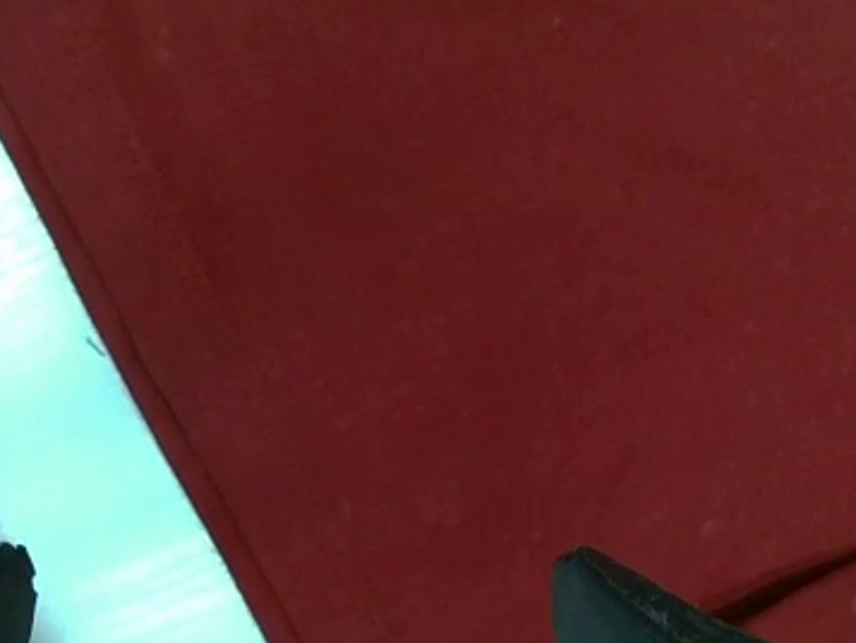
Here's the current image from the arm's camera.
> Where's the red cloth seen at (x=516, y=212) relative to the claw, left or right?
right
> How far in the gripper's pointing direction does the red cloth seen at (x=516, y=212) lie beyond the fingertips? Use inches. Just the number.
4.5
